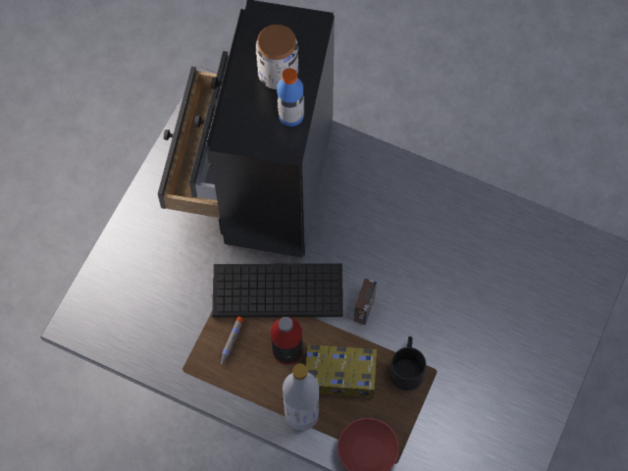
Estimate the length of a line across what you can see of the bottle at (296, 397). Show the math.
True size ≈ 7.2 cm
Edge pixels: (284, 397), (318, 397)
Size in the image = 318 − 284 = 34 px
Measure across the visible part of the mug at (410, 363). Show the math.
True size ≈ 7.7 cm
Edge pixels: (391, 360), (425, 366)
Size in the image = √((425 − 391)² + (366 − 360)²) = 35 px
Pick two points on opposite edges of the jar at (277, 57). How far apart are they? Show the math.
True size ≈ 11.2 cm
Edge pixels: (275, 24), (279, 79)
Size in the image = √((279 − 275)² + (79 − 24)²) = 55 px
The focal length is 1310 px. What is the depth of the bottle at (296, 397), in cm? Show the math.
Depth = focal length × true size / size in the image = 1310 × 7.2 / 34 = 277.4 cm
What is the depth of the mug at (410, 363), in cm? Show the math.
Depth = focal length × true size / size in the image = 1310 × 7.7 / 35 = 288.2 cm
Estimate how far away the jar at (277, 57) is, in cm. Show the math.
Depth = focal length × true size / size in the image = 1310 × 11.2 / 55 = 266.8 cm
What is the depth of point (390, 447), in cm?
287.0
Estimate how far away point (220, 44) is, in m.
4.164
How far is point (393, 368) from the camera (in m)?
2.957
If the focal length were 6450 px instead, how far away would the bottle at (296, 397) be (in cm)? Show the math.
Depth = focal length × true size / size in the image = 6450 × 7.2 / 34 = 1365.9 cm
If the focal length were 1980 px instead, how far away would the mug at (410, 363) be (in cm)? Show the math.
Depth = focal length × true size / size in the image = 1980 × 7.7 / 35 = 435.6 cm
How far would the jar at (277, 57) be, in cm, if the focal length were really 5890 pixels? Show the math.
Depth = focal length × true size / size in the image = 5890 × 11.2 / 55 = 1199.4 cm
